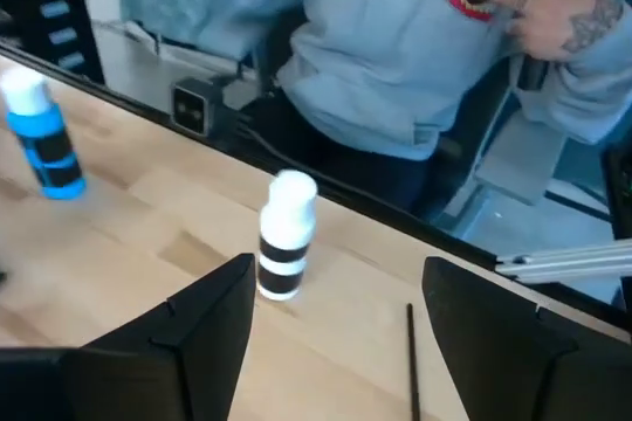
**Rotate this image 180 degrees: would the white cap at (21, 83) then appear lower than the white-capped bottle at (287, 215)?**
yes

**Told to pick the object farther right in the photo, which should the robot choose: the white-capped bottle at (287, 215) or the small teal bottle at (34, 116)?**
the white-capped bottle

**Going by the picture, should the small teal bottle at (34, 116) be shifted left or right to make it less off-centre?**
right

**After rotating the photo 90 degrees clockwise, is the white-capped bottle at (287, 215) lower or higher than the white cap at (21, 83)?**
lower

**For the white cap at (21, 83) to be kept by the crop, which half of the frame should be trimmed off, right or left?**
right

